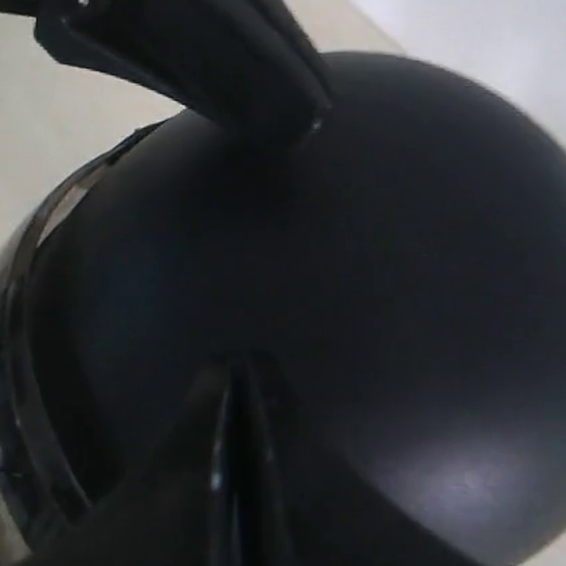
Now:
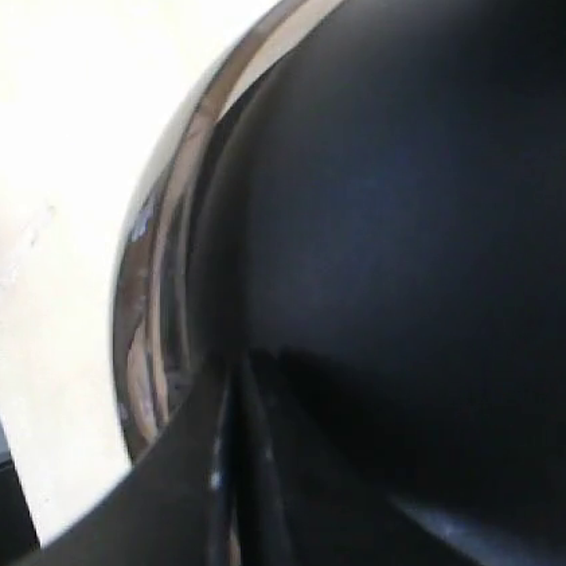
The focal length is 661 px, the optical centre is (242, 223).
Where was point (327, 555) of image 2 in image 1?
on the gripper
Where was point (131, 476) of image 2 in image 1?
on the gripper
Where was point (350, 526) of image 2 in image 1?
on the gripper
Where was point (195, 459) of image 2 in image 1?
on the gripper
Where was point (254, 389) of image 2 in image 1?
on the gripper
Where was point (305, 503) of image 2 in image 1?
on the gripper
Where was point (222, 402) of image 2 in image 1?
on the gripper
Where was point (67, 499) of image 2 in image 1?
out of view
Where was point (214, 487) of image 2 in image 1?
on the gripper
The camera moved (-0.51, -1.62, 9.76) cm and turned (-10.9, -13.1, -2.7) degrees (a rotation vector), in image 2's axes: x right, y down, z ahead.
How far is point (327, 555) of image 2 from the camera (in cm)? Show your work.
In image 1: it moves with the camera, so can't triangulate
Depth ≈ 6.1 cm
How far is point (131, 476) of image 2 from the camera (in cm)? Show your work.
In image 1: it moves with the camera, so can't triangulate
Depth ≈ 7.8 cm
